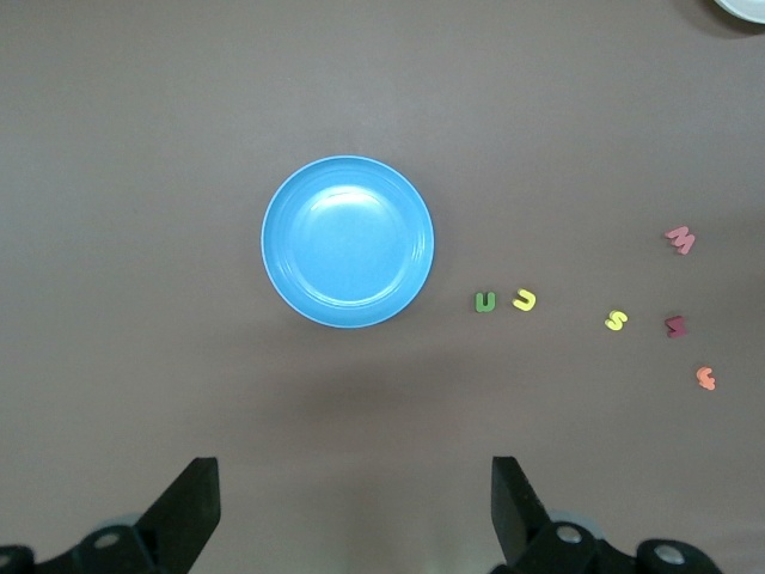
Q1. Sighting down the gripper, is the blue plate @ (348, 243) within 4 centimeters of that line?
A1. no

Q2. What distance along the pointing axis separates the jaws from the blue plate @ (348, 243)? Reply in plain English.
A2. The blue plate @ (348, 243): 39.4 centimeters.

